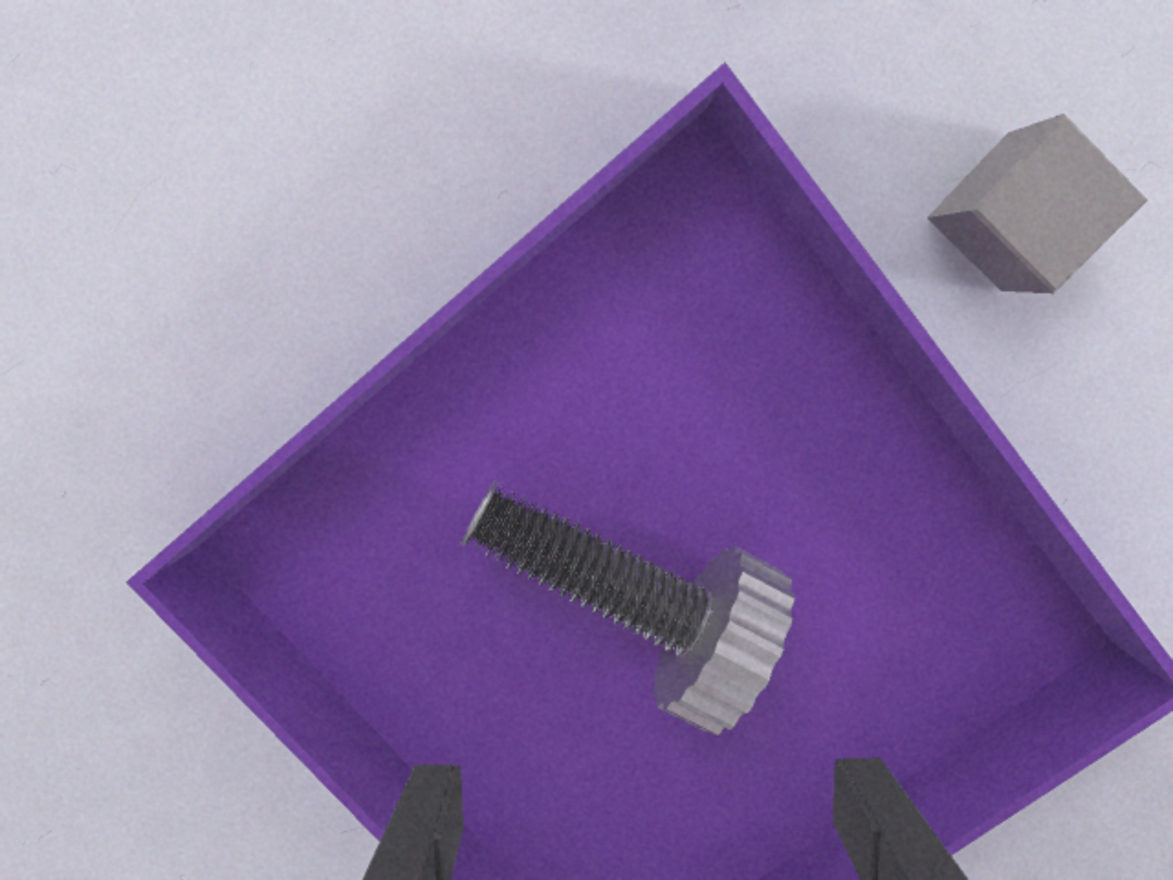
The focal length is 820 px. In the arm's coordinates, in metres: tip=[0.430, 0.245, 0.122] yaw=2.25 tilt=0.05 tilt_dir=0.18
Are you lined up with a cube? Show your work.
Cube: pixel (1038, 208)
Spot straight below the gripper: (634, 626)
Gap right in the picture ≈ 0.095 m
Gap up in the picture ≈ 0.118 m
Picture right, in the arm's axes = (cos(yaw), sin(yaw)) = (cos(2.25), sin(2.25)) = (-0.628, 0.778)
Picture up, in the arm's axes = (-sin(yaw), cos(yaw)) = (-0.778, -0.628)
Move = gap right × picture right + gap up × picture up = 0.095 × (-0.628, 0.778) + 0.118 × (-0.778, -0.628) = (-0.151, 0.000) m
New position = tip + move = (0.430, 0.245) + (-0.151, 0.000) = (0.279, 0.245) m
Distance to move = √((-0.151)² + 0.000²) = 0.151 m
Lined up (within 0.02 m)? 0.151 ≥ 0.02, so no
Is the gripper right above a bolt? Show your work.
Bolt: pixel (690, 620)
Spot straight below the gripper: (634, 626)
Gap right in the picture ≈ 0.013 m
Gap up in the picture ≈ 0.015 m
Picture right, in the arm's axes = (cos(yaw), sin(yaw)) = (cos(2.25), sin(2.25)) = (-0.628, 0.778)
Picture up, in the arm's axes = (-sin(yaw), cos(yaw)) = (-0.778, -0.628)
Move = gap right × picture right + gap up × picture up = 0.013 × (-0.628, 0.778) + 0.015 × (-0.778, -0.628) = (-0.020, 0.001) m
New position = tip + move = (0.430, 0.245) + (-0.020, 0.001) = (0.410, 0.246) m
Distance to move = √((-0.020)² + 0.001²) = 0.02002 m
Lined up (within 0.02 m)? 0.02002 ≥ 0.02, so no
